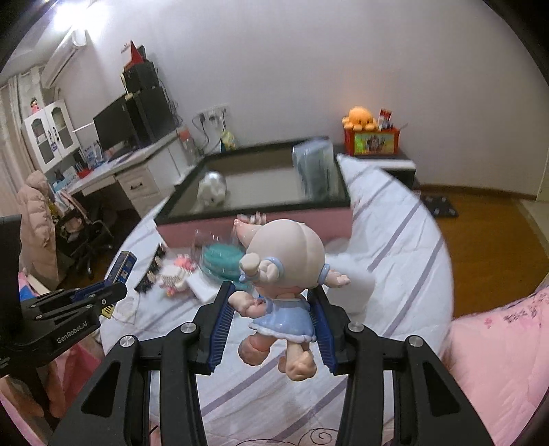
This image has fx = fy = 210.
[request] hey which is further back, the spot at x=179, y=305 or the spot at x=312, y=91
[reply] It would be the spot at x=312, y=91.
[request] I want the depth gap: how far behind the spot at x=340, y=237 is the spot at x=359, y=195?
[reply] Estimated 2.2 in.
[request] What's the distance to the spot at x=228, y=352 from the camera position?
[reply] 7.0 in.
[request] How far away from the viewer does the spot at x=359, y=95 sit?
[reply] It's 39.8 in away.
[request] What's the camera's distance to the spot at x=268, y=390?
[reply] The spot at x=268, y=390 sits about 5.6 in away.
